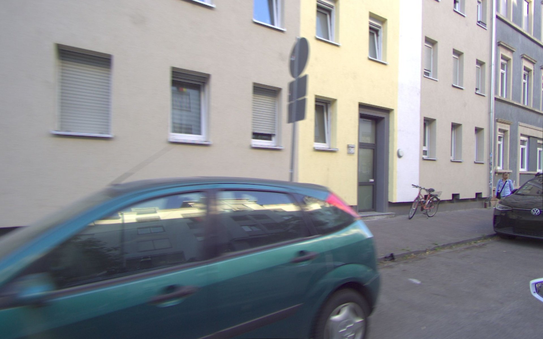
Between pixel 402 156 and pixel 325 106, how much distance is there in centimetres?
327

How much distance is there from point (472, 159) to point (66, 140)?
13.6 m

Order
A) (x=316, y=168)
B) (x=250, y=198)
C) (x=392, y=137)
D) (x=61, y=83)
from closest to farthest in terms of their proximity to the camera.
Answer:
(x=250, y=198), (x=61, y=83), (x=316, y=168), (x=392, y=137)

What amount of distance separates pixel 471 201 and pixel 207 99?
11.9m

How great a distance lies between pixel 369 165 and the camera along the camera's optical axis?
9419 mm

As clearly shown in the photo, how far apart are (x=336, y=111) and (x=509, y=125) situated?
1179 centimetres

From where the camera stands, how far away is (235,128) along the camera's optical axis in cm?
617

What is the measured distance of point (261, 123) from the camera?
22.3 feet

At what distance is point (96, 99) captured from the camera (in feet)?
16.6

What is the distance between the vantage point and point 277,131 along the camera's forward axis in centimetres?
689

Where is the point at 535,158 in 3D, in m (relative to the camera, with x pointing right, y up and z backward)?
(15.52, 0.74, -16.51)

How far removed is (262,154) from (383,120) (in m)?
4.67

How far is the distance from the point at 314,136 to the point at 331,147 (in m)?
0.64

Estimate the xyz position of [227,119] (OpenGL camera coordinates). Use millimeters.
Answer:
(-1000, 1095, -6078)

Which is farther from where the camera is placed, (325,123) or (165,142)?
(325,123)

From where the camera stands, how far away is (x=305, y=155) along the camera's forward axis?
7189mm

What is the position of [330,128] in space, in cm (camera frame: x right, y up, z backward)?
(161, 117, -785)

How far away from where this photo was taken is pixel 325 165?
755 cm

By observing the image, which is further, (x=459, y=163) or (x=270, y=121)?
(x=459, y=163)

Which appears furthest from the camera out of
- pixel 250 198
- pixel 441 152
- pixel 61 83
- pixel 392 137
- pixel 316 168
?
pixel 441 152

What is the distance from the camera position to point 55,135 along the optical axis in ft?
15.0

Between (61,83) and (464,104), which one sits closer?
(61,83)

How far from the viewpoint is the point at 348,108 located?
7.91 m
